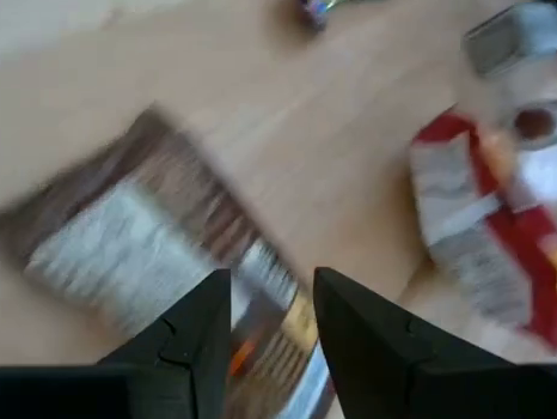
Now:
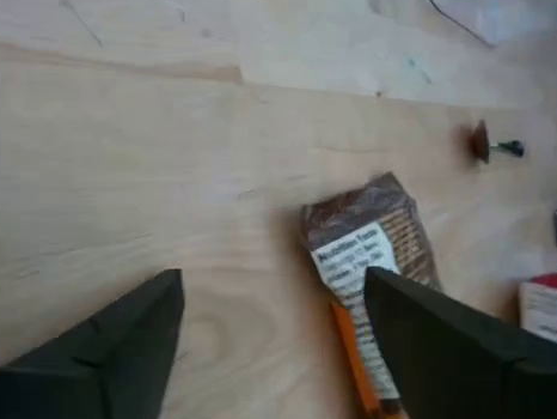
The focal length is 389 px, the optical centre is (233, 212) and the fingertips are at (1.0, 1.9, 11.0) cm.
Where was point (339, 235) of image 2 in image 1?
[56, 228]
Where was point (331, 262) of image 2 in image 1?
[54, 268]
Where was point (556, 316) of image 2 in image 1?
[438, 174]
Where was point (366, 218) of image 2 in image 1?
[106, 188]
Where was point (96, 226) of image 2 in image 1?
out of view
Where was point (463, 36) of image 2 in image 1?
out of view
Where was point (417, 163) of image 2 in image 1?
[212, 71]
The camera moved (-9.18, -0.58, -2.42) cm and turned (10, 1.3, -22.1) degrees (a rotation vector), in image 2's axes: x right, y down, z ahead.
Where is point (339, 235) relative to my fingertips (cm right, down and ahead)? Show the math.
In image 1: (56, 228)
Lens distortion: small
Without the rotation = (56, 228) rotated by (-10, -1.3, 22.1) degrees = (38, 224)
Disparity in x = 38 − 339 = -301 px
Pixels from centre = 38 − 233 = -195 px
Depth = (focal length × move right − pixels from centre × move ahead) / disparity = (389 × (-9.18) − (-195) × (-2.42)) / (-301) = (-3571.02 − 471.9) / (-301) = -4042.92 / (-301) = 13.4 cm
Right of the camera = (x − centre x) × depth / focal length = (339 − 233) × 13.4 / 389 = 3.7 cm
Down from the camera = (y − centre y) × depth / focal length = (235 − 212) × 13.4 / 389 = 0.8 cm
Offset = (right, down, depth) − fingertips = (3.7, 0.8, 13.4) − (1.0, 1.9, 11.0) = (2.7, -1.1, 2.4) cm
Is that point where the fingertips would close? no
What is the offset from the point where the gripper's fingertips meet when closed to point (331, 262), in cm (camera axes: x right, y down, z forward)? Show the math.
In image 1: (54, 268)
Lens distortion: small
Without the rotation = (54, 268) rotated by (-10, -1.3, 22.1) degrees = (17, 262)
Disparity in x = 17 − 331 = -314 px
Pixels from centre = 17 − 233 = -216 px
Depth = (focal length × move right − pixels from centre × move ahead) / disparity = (389 × (-9.18) − (-216) × (-2.42)) / (-314) = (-3571.02 − 522.72) / (-314) = -4093.74 / (-314) = 13.0 cm
Right of the camera = (x − centre x) × depth / focal length = (331 − 233) × 13.0 / 389 = 3.3 cm
Down from the camera = (y − centre y) × depth / focal length = (262 − 212) × 13.0 / 389 = 1.7 cm
Offset = (right, down, depth) − fingertips = (3.3, 1.7, 13.0) − (1.0, 1.9, 11.0) = (2.3, -0.2, 2.0) cm
Is that point where the fingertips would close? no
